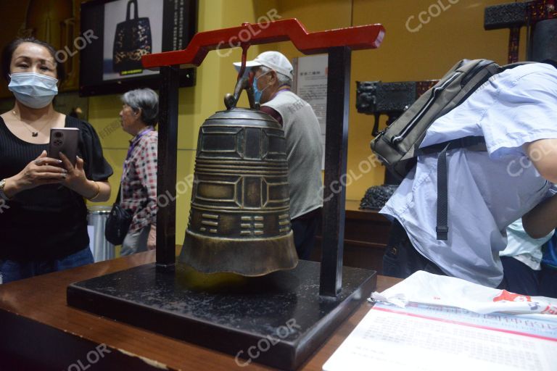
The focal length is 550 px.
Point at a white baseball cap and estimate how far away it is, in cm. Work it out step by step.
Pixel: (270, 63)
Endpoints: (235, 61), (291, 64)
Span in pixels = sqrt((291 - 235)^2 + (64 - 61)^2) = 56 px
Physical span: about 23.1 cm
Depth = focal length * physical span / span in pixels = 550 * 23.1 / 56 = 226.9 cm
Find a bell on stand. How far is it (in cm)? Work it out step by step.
Pixel: (240, 194)
Endpoints: (238, 274), (243, 78)
Span in pixels = sqrt((243 - 238)^2 + (274 - 78)^2) = 196 px
Physical span: about 44.1 cm
Depth = focal length * physical span / span in pixels = 550 * 44.1 / 196 = 123.8 cm
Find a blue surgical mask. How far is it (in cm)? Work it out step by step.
Pixel: (33, 88)
Endpoints: (9, 83), (56, 93)
Span in pixels = sqrt((56 - 9)^2 + (93 - 83)^2) = 48 px
Physical span: about 15.0 cm
Depth = focal length * physical span / span in pixels = 550 * 15.0 / 48 = 171.9 cm
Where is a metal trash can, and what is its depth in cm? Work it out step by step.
Pixel: (98, 232)
Endpoints: (96, 206), (101, 261)
Span in pixels = sqrt((101 - 96)^2 + (261 - 206)^2) = 55 px
Physical span: about 28.5 cm
Depth = focal length * physical span / span in pixels = 550 * 28.5 / 55 = 285.0 cm
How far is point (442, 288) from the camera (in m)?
1.273
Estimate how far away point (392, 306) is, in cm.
123.6
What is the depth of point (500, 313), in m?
1.209
